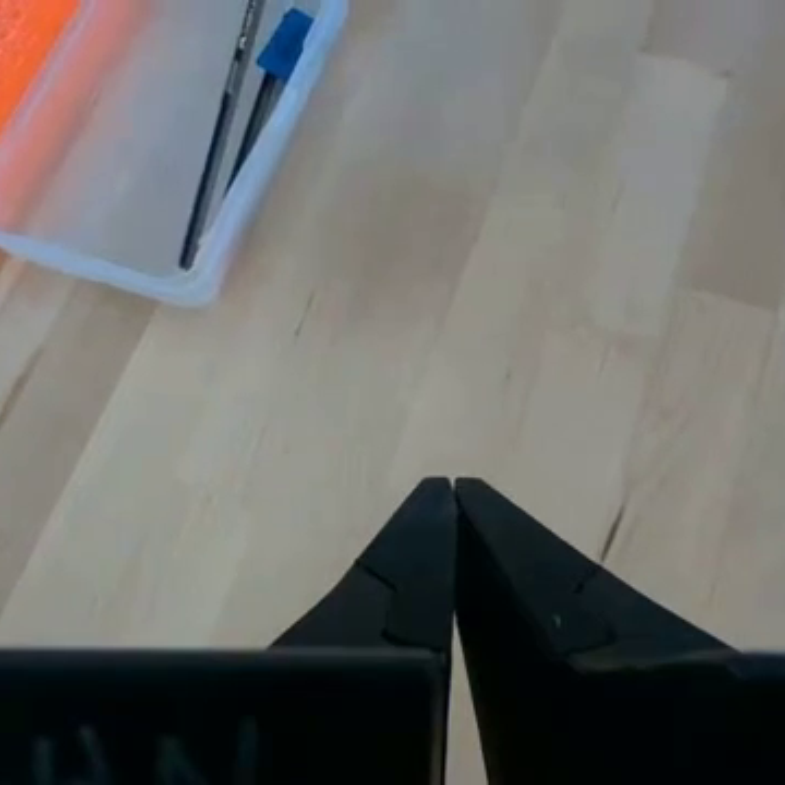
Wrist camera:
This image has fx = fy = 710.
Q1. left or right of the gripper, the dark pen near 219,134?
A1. Left.

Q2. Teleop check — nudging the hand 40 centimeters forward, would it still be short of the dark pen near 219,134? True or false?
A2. False.

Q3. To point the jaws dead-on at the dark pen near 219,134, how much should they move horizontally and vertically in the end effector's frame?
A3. Left 10.1 centimeters, up 6.1 centimeters.

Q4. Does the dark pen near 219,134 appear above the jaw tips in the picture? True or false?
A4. True.

